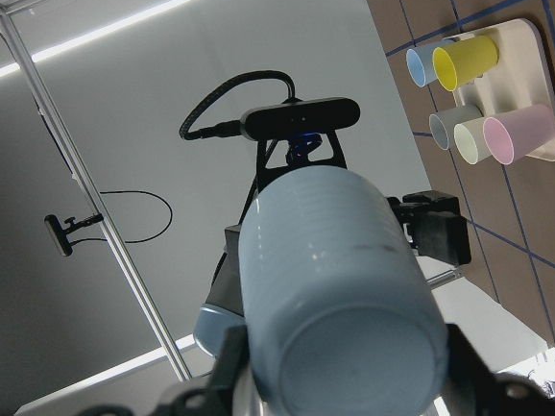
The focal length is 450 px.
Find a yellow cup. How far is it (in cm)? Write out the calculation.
Position in the image: (462, 61)
Opposite edges: (435, 72), (496, 52)
Apparent size = sqrt((496 - 435)^2 + (72 - 52)^2) = 64 px
Real size ≈ 10.4 cm
Distance from the camera = focal length * real size / apparent size = 450 * 10.4 / 64 = 73.1 cm
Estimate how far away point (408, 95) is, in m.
1.232
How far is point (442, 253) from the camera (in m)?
0.215
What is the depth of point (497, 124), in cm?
68.7
